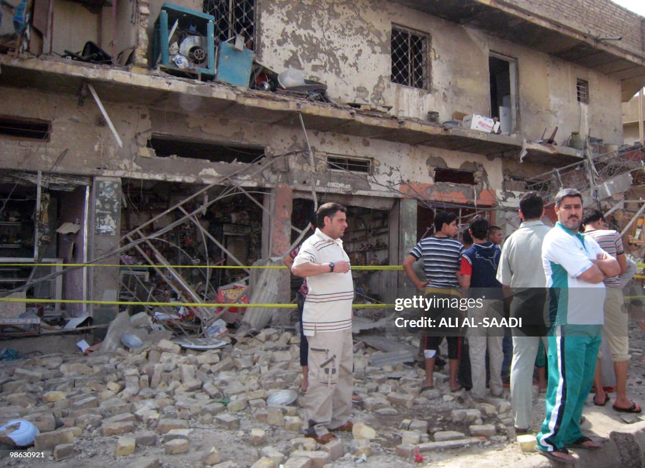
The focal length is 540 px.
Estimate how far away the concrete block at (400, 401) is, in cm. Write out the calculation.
Endpoints: (386, 397), (413, 401)
True size: about 25.2 cm
Apparent size = sqrt((413 - 386)^2 + (401 - 397)^2) = 27 px
Distance from the camera = focal length * true size / apparent size = 540 * 25.2 / 27 = 504.0 cm
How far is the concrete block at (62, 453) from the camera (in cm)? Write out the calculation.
Endpoints: (53, 452), (74, 452)
True size: about 14.6 cm
Apparent size = 74 - 53 = 21 px
Distance from the camera = focal length * true size / apparent size = 540 * 14.6 / 21 = 375.4 cm
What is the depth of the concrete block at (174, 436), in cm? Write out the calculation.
Endpoints: (162, 437), (190, 432)
True size: about 20.4 cm
Apparent size = sqrt((190 - 162)^2 + (437 - 432)^2) = 28 px
Distance from the camera = focal length * true size / apparent size = 540 * 20.4 / 28 = 393.4 cm
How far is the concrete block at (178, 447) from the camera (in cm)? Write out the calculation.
Endpoints: (164, 447), (188, 445)
True size: about 17.1 cm
Apparent size = sqrt((188 - 164)^2 + (447 - 445)^2) = 24 px
Distance from the camera = focal length * true size / apparent size = 540 * 17.1 / 24 = 384.8 cm
